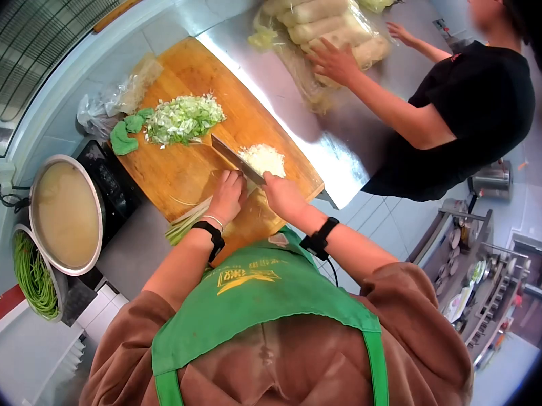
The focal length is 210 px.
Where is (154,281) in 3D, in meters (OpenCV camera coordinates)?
(-0.194, 0.133, 0.292)

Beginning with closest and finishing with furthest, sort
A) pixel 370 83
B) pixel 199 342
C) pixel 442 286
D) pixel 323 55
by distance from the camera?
pixel 199 342
pixel 370 83
pixel 323 55
pixel 442 286

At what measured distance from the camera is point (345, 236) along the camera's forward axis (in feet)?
1.170

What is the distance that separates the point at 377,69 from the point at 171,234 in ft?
3.603

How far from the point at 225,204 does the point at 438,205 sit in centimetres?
247.0

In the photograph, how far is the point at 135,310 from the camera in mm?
205

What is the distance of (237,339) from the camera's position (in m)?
0.161

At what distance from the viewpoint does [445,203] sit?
1.857 m

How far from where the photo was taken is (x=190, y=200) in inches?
22.06

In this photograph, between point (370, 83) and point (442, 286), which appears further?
point (442, 286)

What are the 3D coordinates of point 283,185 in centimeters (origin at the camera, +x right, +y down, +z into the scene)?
(2.8, -4.0, 46.0)

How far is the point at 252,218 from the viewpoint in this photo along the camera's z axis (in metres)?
0.600

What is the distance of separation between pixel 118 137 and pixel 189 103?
0.752 feet

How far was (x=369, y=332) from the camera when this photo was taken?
6.30 inches

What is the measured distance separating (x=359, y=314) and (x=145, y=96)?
0.706 metres

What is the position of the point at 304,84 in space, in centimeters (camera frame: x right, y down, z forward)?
(11.3, -38.1, 58.8)

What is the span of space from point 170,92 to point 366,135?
0.662 meters

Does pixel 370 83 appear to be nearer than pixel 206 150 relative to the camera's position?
Yes

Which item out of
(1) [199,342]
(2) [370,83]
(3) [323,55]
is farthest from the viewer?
(3) [323,55]

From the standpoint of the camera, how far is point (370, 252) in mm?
327

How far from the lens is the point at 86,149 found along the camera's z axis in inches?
16.82

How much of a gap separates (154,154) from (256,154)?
295 mm
